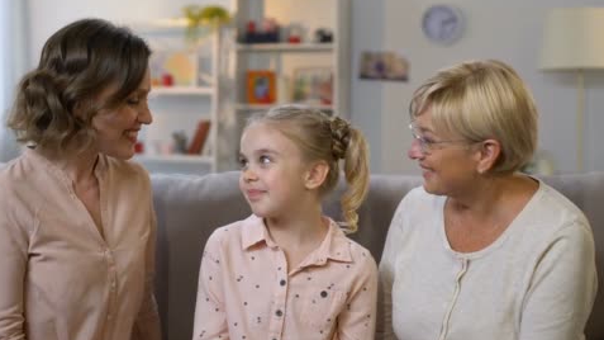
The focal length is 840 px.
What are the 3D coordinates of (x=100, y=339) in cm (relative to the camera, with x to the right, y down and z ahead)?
(-41, 34, 169)

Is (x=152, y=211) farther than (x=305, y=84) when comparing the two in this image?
No

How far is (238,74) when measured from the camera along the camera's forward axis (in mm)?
5354

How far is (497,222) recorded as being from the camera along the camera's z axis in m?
1.67

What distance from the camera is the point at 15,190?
1.59m

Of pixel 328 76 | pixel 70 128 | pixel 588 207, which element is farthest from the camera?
pixel 328 76

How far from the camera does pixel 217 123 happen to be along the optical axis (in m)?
5.32

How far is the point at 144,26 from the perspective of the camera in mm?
5553

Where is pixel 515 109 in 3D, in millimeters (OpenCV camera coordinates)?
(405, -114, 1589)

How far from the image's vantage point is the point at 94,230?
165 cm

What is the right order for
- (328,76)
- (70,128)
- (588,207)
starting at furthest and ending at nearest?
1. (328,76)
2. (588,207)
3. (70,128)

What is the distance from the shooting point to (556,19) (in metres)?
4.72

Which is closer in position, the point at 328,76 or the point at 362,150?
the point at 362,150

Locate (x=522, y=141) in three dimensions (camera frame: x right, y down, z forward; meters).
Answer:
(0.42, -0.05, 1.61)

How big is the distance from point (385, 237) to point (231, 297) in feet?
1.47

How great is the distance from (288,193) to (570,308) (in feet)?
1.88

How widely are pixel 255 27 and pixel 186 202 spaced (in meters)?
3.50

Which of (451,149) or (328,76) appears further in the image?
(328,76)

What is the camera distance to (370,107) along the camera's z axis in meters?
5.40

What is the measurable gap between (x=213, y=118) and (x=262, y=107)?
32 cm

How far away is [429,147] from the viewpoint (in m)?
1.66

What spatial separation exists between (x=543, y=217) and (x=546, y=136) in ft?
12.2

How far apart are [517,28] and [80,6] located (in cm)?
294
